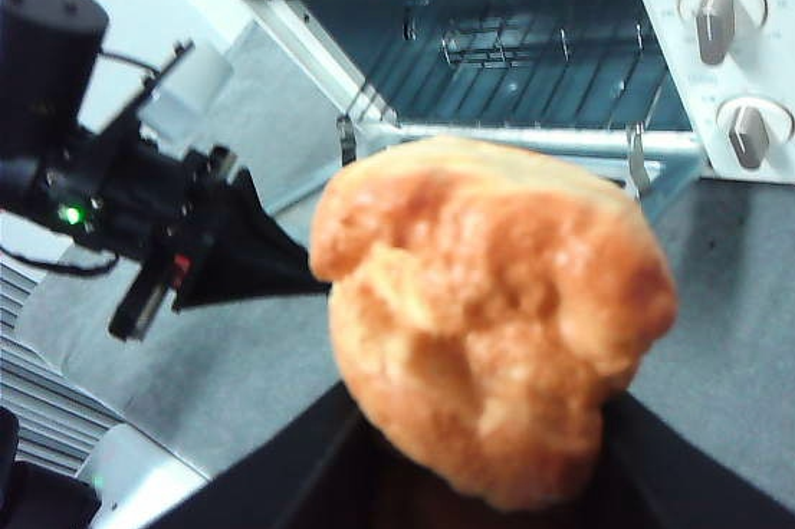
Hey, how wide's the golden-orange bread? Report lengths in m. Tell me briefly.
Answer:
0.048 m wide.
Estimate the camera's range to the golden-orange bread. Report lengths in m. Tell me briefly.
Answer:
Looks like 0.081 m.
